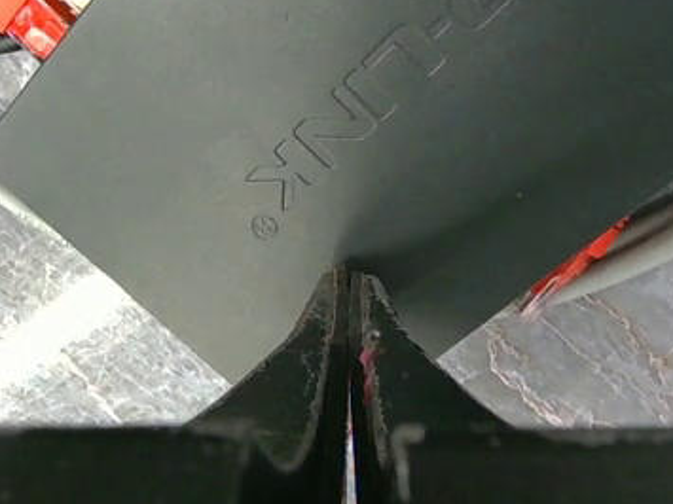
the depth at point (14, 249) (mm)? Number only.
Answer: 204
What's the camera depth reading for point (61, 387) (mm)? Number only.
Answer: 226
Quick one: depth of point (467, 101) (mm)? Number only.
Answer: 133
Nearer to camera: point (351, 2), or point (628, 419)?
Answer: point (351, 2)
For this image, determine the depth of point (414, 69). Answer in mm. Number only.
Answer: 132
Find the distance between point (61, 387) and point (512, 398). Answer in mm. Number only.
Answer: 131
